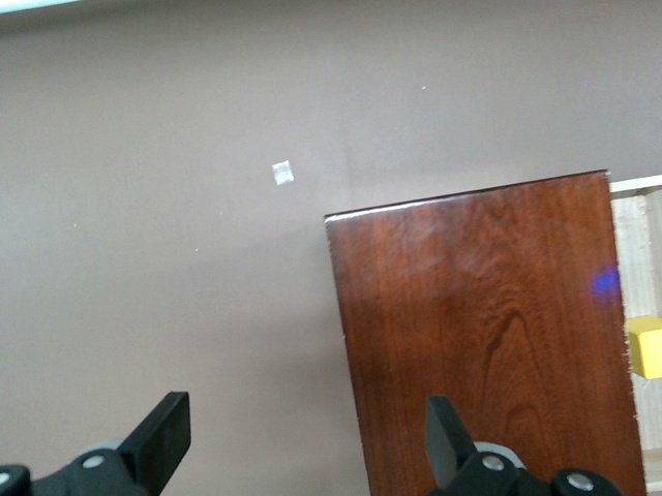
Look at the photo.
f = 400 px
- For alignment with the yellow block, what lateral step should the arm take?
- right 33.3 centimetres
- would 40 centimetres of forward travel leave the gripper short of the yellow block
- no
